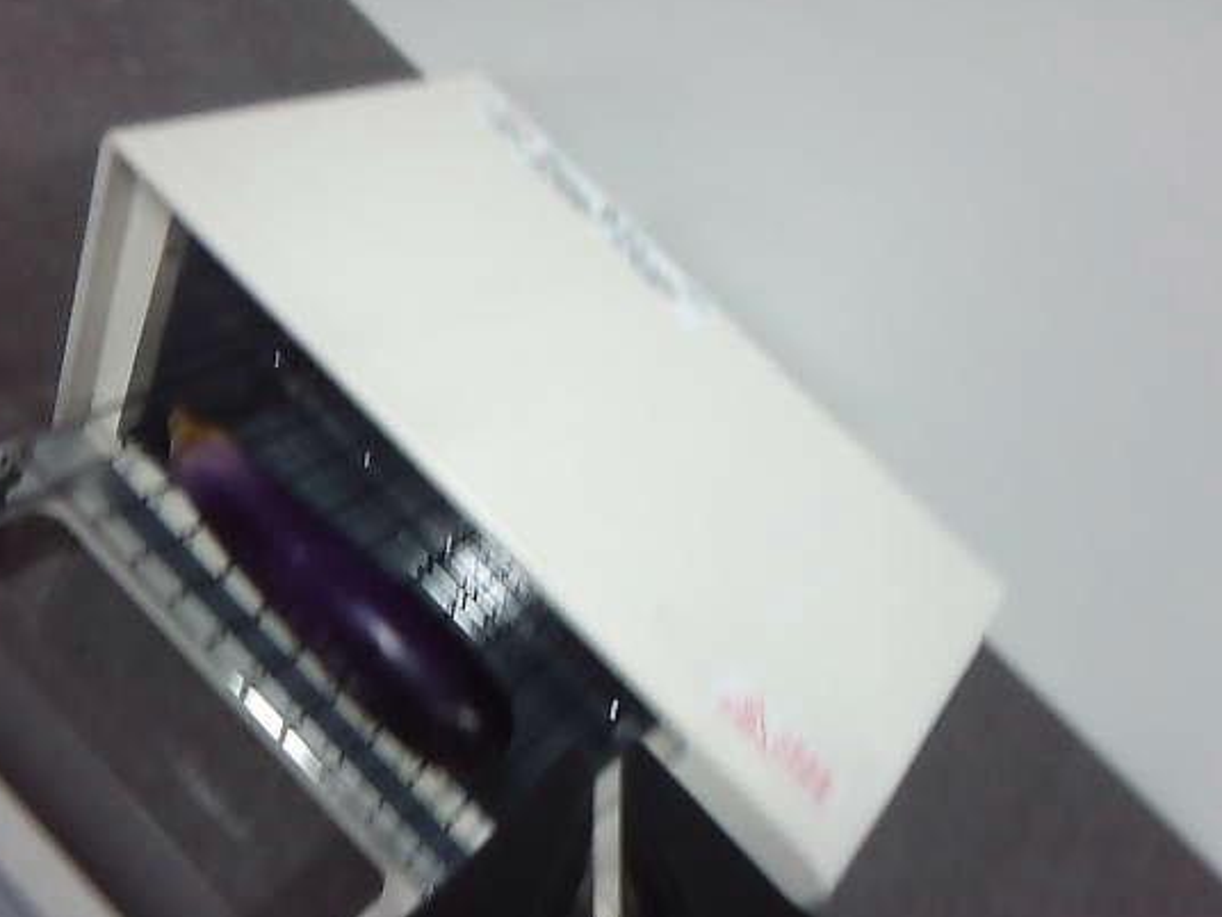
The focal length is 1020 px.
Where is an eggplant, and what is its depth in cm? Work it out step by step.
Pixel: (397, 655)
Endpoints: (292, 628), (366, 554)
Span in the image = √((366 - 292)² + (628 - 554)²) = 105 px
Actual span ≈ 4.5 cm
Distance from the camera = focal length × actual span / span in the image = 1020 × 4.5 / 105 = 43.7 cm
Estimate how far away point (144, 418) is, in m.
0.468
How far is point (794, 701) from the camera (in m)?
0.360
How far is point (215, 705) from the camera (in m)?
0.477
